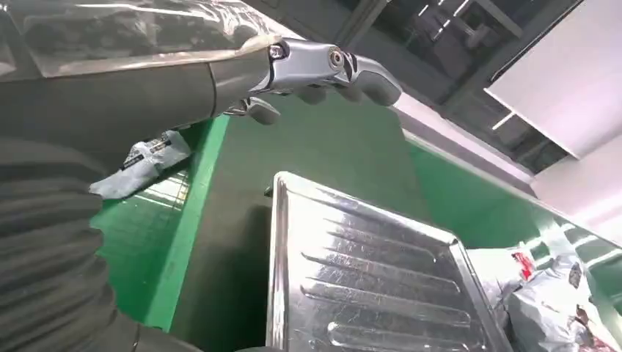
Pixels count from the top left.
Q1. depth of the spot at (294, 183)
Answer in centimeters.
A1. 41.2

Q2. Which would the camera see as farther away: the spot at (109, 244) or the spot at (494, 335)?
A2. spot at (494, 335)

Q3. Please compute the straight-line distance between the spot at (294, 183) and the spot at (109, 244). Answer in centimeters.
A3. 21.4

